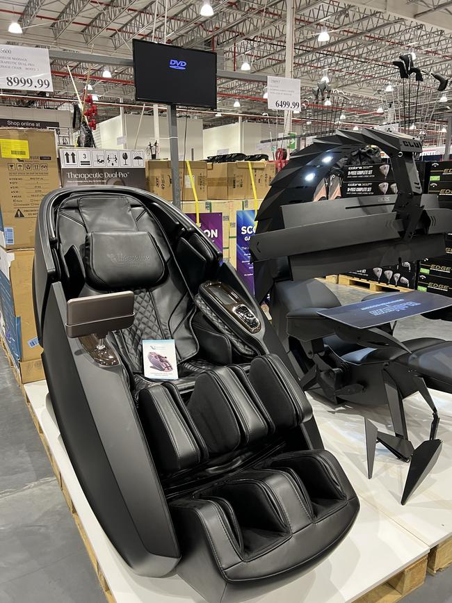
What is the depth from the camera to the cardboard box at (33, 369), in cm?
317.7
